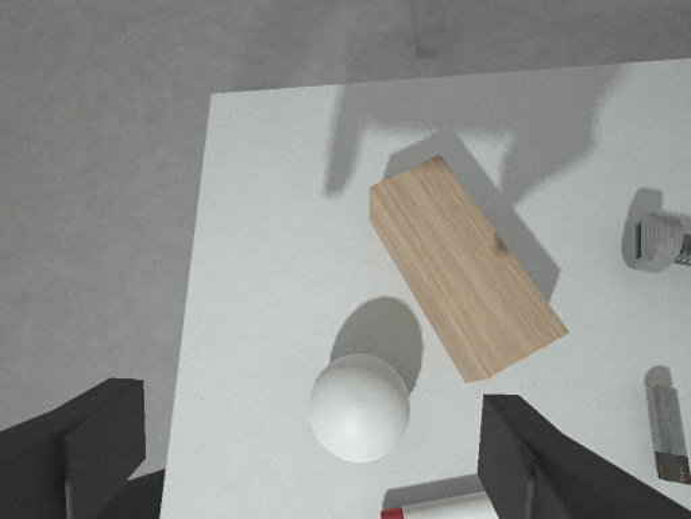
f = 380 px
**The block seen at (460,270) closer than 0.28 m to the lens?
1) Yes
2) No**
1

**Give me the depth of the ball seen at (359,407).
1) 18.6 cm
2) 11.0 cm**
1

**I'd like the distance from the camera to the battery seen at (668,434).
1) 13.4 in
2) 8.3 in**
2

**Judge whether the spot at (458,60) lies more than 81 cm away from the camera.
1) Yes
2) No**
1

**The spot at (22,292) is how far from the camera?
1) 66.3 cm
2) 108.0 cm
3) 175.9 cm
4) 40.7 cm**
2

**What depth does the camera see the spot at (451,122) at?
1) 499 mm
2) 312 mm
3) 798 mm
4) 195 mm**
2

